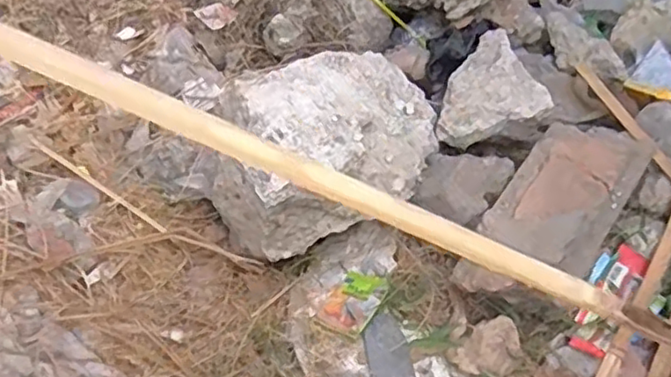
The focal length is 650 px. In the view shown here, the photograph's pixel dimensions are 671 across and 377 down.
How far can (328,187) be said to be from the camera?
0.467 metres

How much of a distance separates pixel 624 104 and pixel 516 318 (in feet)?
1.419

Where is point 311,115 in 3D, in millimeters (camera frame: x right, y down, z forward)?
(-31, -95, 844)

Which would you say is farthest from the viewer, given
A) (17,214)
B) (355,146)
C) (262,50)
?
(262,50)

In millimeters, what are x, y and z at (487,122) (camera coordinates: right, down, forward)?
(228, -99, 974)

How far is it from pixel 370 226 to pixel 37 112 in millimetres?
583

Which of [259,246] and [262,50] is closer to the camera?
[259,246]

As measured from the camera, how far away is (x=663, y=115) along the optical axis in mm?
1025

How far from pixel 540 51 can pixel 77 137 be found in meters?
0.824

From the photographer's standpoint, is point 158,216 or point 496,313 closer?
point 496,313

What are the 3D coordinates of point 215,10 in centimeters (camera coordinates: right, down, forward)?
(-23.3, -34.5, 124.8)

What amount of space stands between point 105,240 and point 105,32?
47.2 cm

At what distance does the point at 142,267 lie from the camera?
908mm

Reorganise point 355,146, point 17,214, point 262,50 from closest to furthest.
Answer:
point 355,146
point 17,214
point 262,50

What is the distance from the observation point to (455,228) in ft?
1.635

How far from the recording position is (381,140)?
920 mm

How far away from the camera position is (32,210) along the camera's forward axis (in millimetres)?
943

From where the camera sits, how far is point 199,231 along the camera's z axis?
38.22 inches

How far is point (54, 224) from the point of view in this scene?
0.917 meters

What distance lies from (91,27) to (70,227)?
1.478ft

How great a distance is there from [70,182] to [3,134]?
152mm

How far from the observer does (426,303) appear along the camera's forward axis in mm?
891

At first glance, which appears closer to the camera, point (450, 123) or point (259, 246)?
point (259, 246)
